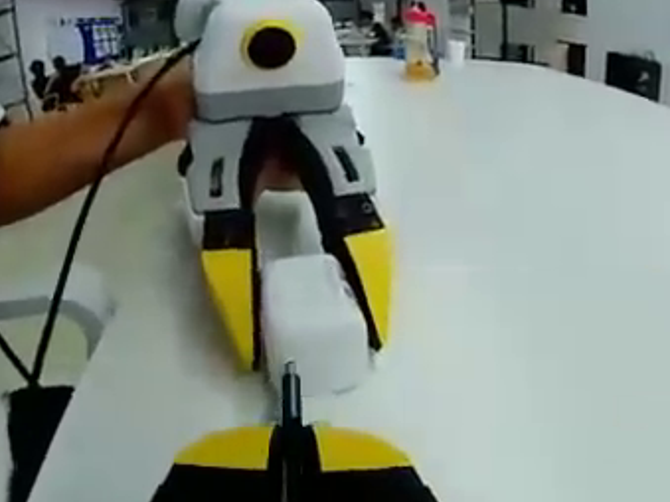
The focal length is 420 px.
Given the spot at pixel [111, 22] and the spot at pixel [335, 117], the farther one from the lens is the spot at pixel [111, 22].
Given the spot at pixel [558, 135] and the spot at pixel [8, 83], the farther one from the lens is the spot at pixel [8, 83].
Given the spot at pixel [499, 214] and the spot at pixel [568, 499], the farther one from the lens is the spot at pixel [499, 214].
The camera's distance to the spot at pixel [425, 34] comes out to 83.2 centimeters.
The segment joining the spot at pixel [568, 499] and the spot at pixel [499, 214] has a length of 22.0 centimeters.
